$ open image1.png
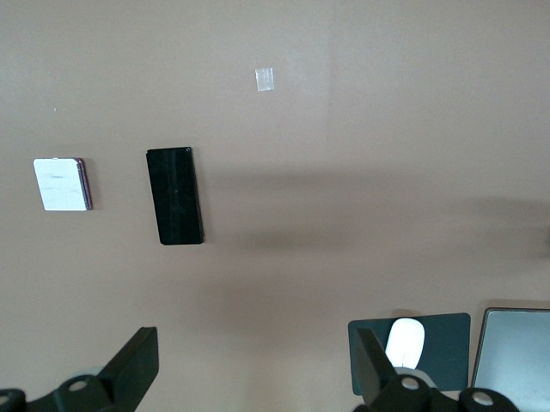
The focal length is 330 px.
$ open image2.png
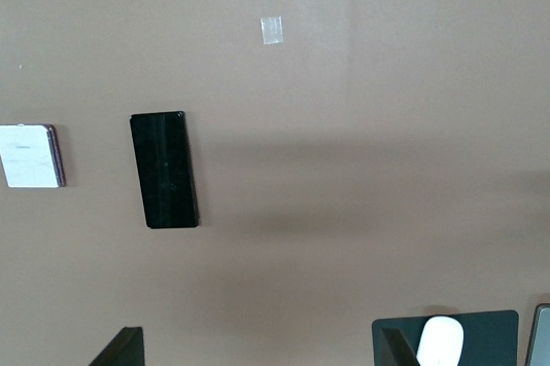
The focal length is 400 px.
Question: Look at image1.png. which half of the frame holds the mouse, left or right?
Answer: Right.

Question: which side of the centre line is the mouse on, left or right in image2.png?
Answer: Right.

